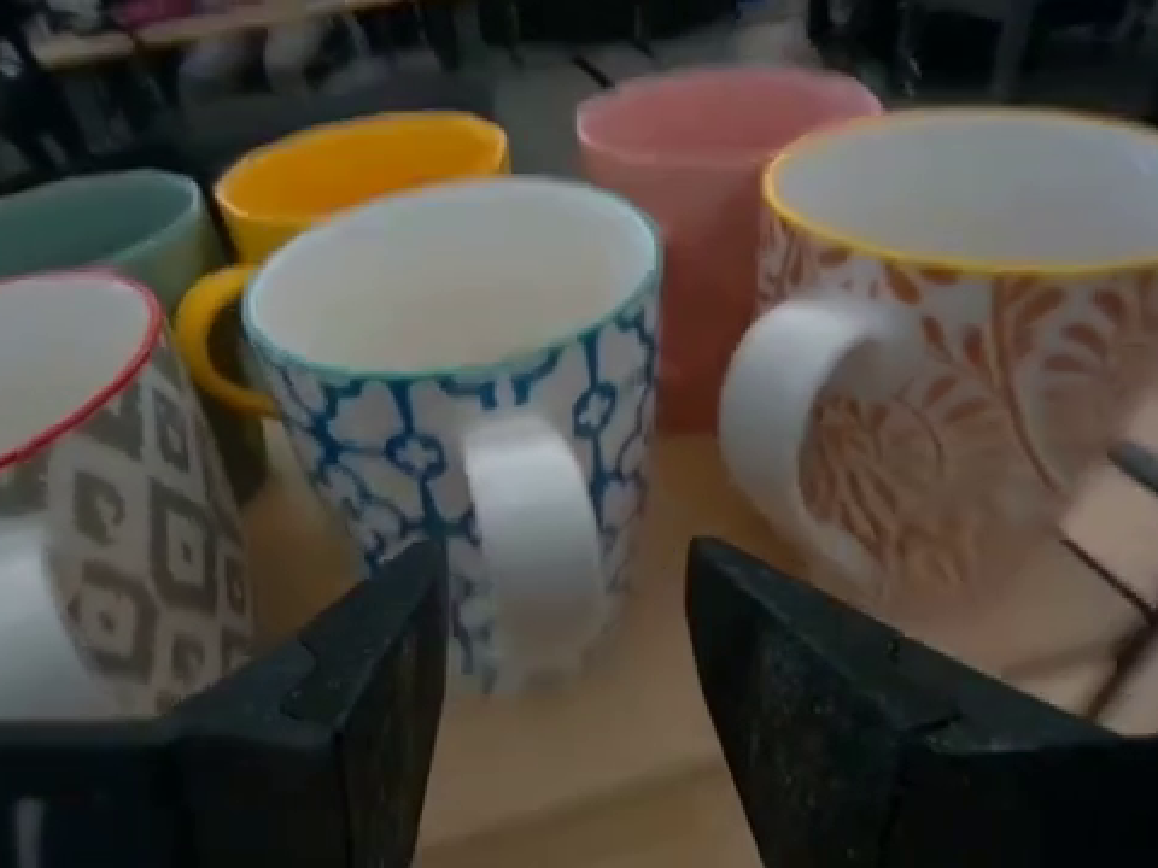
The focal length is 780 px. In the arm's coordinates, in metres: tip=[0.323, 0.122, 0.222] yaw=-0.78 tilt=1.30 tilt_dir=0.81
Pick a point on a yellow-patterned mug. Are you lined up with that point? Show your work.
Yellow-patterned mug: at (351, 160)
Going straight down, the gripper lands at: (577, 577)
Offset right in the picture ≈ -0.063 m
Offset up in the picture ≈ 0.186 m
Picture right, in the arm's axes = (cos(yaw), sin(yaw)) = (cos(-0.78), sin(-0.78)) = (0.711, -0.703)
Picture up, in the arm's axes = (-sin(yaw), cos(yaw)) = (0.703, 0.711)
Move = offset right × picture right + offset up × picture up = -0.063 × (0.711, -0.703) + 0.186 × (0.703, 0.711) = (0.086, 0.177) m
Goal = tip + move = (0.323, 0.122) + (0.086, 0.177) = (0.409, 0.299) m
Distance to move = √(0.086² + 0.177²) = 0.197 m
Lined up (within 0.02 m)? 0.197 ≥ 0.02, so no
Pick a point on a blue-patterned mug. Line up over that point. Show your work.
Blue-patterned mug: at (447, 317)
Going straight down, the gripper lands at: (577, 577)
Offset right in the picture ≈ -0.024 m
Offset up in the picture ≈ 0.084 m
Picture right, in the arm's axes = (cos(yaw), sin(yaw)) = (cos(-0.78), sin(-0.78)) = (0.711, -0.703)
Picture up, in the arm's axes = (-sin(yaw), cos(yaw)) = (0.703, 0.711)
Move = offset right × picture right + offset up × picture up = -0.024 × (0.711, -0.703) + 0.084 × (0.703, 0.711) = (0.042, 0.077) m
Goal = tip + move = (0.323, 0.122) + (0.042, 0.077) = (0.365, 0.199) m
Distance to move = √(0.042² + 0.077²) = 0.088 m
Already lined up (within 0.02 m)? 0.088 ≥ 0.02, so no
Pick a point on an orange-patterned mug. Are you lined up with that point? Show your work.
Orange-patterned mug: at (999, 242)
Going straight down, the gripper lands at: (577, 577)
Offset right in the picture ≈ 0.103 m
Offset up in the picture ≈ 0.092 m
Picture right, in the arm's axes = (cos(yaw), sin(yaw)) = (cos(-0.78), sin(-0.78)) = (0.711, -0.703)
Picture up, in the arm's axes = (-sin(yaw), cos(yaw)) = (0.703, 0.711)
Move = offset right × picture right + offset up × picture up = 0.103 × (0.711, -0.703) + 0.092 × (0.703, 0.711) = (0.138, -0.007) m
Goal = tip + move = (0.323, 0.122) + (0.138, -0.007) = (0.461, 0.115) m
Distance to move = √(0.138² + (-0.007)²) = 0.138 m
Lined up (within 0.02 m)? 0.138 ≥ 0.02, so no
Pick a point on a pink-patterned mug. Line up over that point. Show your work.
Pink-patterned mug: at (683, 133)
Going straight down, the gripper lands at: (577, 577)
Offset right in the picture ≈ 0.048 m
Offset up in the picture ≈ 0.191 m
Picture right, in the arm's axes = (cos(yaw), sin(yaw)) = (cos(-0.78), sin(-0.78)) = (0.711, -0.703)
Picture up, in the arm's axes = (-sin(yaw), cos(yaw)) = (0.703, 0.711)
Move = offset right × picture right + offset up × picture up = 0.048 × (0.711, -0.703) + 0.191 × (0.703, 0.711) = (0.168, 0.102) m
Goal = tip + move = (0.323, 0.122) + (0.168, 0.102) = (0.491, 0.224) m
Distance to move = √(0.168² + 0.102²) = 0.197 m
Already lined up (within 0.02 m)? 0.197 ≥ 0.02, so no
